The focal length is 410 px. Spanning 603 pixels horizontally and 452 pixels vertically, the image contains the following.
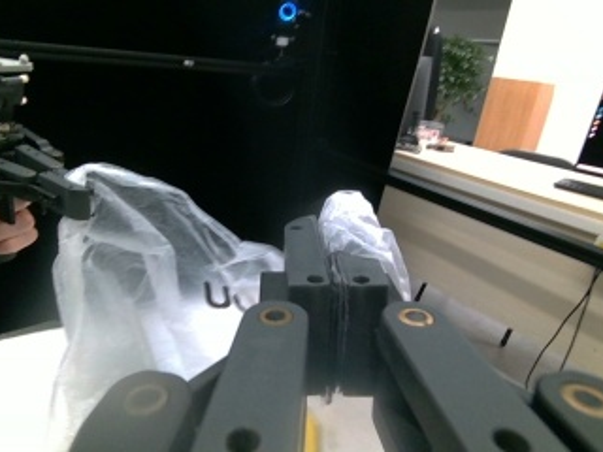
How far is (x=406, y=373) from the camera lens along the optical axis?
6.1 centimetres

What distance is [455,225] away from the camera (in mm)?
1621

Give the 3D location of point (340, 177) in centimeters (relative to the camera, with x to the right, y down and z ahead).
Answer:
(14.4, -18.1, 155.3)

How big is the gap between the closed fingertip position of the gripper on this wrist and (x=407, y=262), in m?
1.771

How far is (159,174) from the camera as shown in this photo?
1396 millimetres

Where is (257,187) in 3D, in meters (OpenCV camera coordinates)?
(-0.183, -0.158, 1.671)

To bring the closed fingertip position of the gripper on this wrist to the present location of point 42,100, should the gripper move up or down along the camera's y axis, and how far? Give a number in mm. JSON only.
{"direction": "up", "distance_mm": 360}

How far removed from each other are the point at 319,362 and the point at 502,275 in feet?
5.238

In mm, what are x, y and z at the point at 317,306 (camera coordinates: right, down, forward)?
(3, 16, 82)

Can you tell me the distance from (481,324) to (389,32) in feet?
4.481

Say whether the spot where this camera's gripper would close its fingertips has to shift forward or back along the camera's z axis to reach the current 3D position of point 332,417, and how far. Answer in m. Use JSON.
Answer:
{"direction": "forward", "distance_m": 0.385}

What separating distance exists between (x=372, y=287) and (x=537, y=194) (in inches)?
57.95

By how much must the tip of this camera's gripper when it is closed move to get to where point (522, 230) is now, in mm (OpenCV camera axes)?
(548, 3, 930)

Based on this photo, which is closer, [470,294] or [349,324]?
[349,324]

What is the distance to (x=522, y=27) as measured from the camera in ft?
14.106

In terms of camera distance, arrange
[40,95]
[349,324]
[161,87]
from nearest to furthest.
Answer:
[349,324], [40,95], [161,87]

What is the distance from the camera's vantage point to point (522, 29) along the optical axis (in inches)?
169.42

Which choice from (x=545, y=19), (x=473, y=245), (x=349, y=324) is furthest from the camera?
(x=545, y=19)

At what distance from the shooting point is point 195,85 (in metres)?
1.360

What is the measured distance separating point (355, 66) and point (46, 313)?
4.546 feet

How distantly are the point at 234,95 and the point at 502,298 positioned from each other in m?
1.216

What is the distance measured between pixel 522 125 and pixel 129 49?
13.767 ft

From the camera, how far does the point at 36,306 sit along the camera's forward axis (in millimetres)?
1336

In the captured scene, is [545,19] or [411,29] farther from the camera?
[545,19]

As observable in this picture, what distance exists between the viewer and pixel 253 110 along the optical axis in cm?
153.0

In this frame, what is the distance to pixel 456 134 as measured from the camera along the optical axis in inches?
202.93

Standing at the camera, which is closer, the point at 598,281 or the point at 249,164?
the point at 598,281
